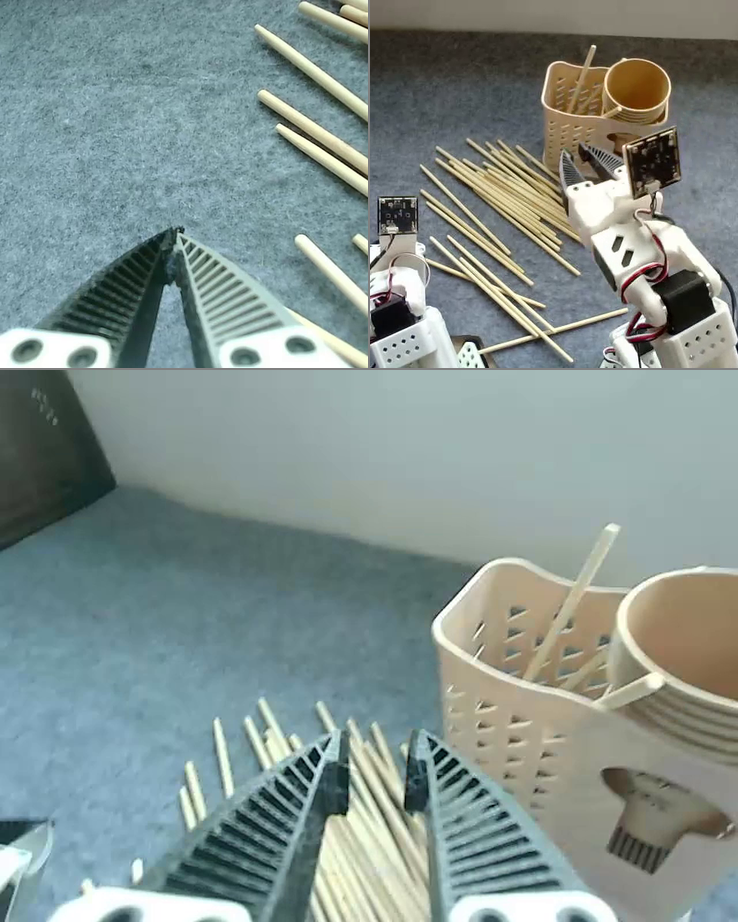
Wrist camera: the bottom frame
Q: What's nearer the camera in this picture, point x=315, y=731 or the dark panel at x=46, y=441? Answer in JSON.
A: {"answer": "point x=315, y=731"}
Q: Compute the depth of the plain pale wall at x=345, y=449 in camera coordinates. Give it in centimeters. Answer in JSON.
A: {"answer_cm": 52.5}
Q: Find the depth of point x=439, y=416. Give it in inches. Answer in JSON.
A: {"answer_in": 18.1}
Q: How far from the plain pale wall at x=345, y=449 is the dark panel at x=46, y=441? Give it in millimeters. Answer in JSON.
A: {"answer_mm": 392}
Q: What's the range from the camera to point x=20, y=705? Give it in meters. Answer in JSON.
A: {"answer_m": 0.432}
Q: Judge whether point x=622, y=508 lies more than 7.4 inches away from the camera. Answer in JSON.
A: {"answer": true}
